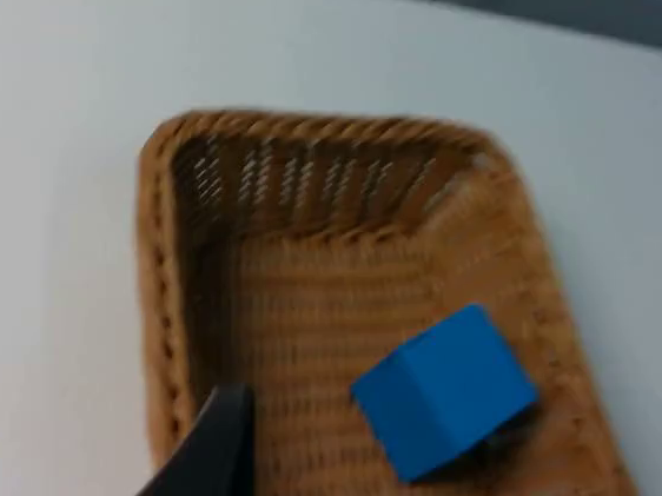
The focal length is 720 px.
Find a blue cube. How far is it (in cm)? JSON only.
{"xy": [444, 390], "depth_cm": 30.7}
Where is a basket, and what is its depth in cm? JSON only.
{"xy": [309, 129], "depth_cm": 34.4}
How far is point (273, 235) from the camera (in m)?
0.379
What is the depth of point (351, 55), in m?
0.472
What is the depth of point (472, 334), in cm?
32.5
